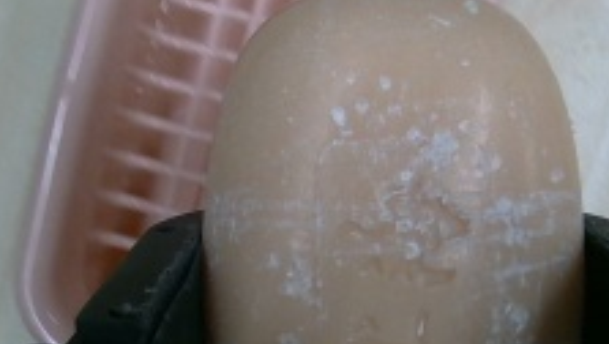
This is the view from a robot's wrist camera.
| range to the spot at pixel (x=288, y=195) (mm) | 76 |
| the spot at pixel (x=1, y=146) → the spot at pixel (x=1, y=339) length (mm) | 52 |
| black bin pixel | black bin not visible |
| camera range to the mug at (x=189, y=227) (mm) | no mug in view |
